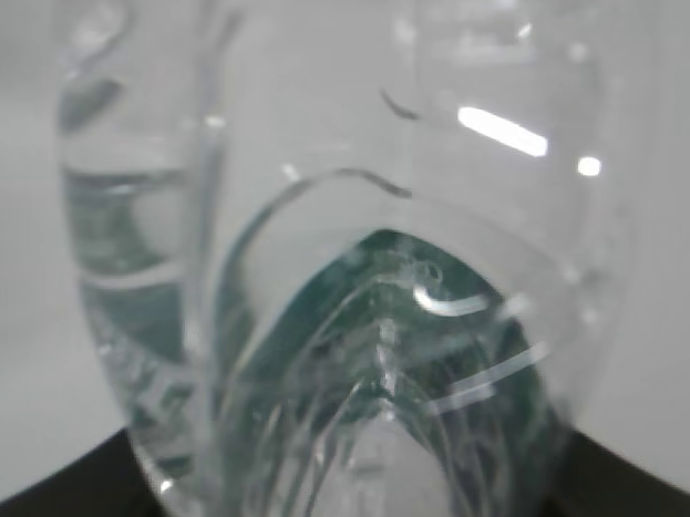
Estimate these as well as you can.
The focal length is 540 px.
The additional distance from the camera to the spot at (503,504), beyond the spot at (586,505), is 2 centimetres.
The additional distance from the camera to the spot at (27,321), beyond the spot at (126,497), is 15 centimetres.
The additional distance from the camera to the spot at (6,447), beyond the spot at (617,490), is 15 centimetres.
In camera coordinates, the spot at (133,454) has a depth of 8 centimetres.
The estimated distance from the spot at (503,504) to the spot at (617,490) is 2 centimetres.
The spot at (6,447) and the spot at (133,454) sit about 18 centimetres from each other.
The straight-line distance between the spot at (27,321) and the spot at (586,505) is 22 centimetres.
